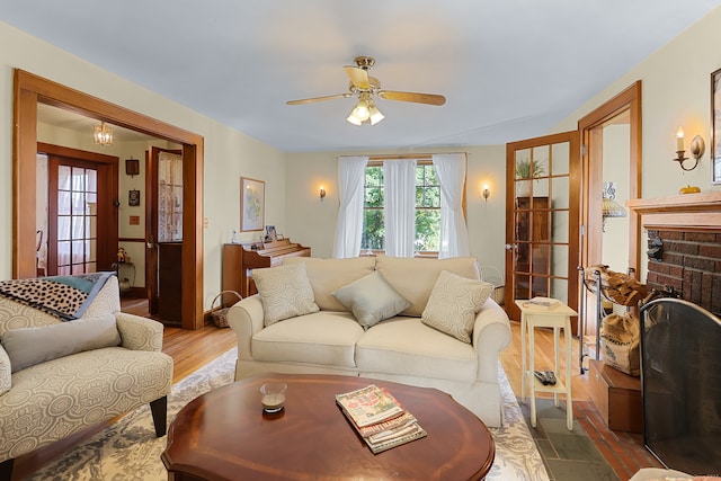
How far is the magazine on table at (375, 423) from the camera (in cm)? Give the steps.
Edges: (335, 395), (426, 435)
Real span ≈ 37.3 cm
Span in the image = sqrt((426 - 335)^2 + (435 - 395)^2) = 99 px
Focal length ≈ 370 px
Depth = focal length * real span / span in the image = 370 * 37.3 / 99 = 139.4 cm
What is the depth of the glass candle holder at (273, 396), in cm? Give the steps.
Edges: (273, 381), (273, 414)
Real span ≈ 13.6 cm
Span in the image = 414 - 381 = 33 px
Depth = focal length * real span / span in the image = 370 * 13.6 / 33 = 152.5 cm
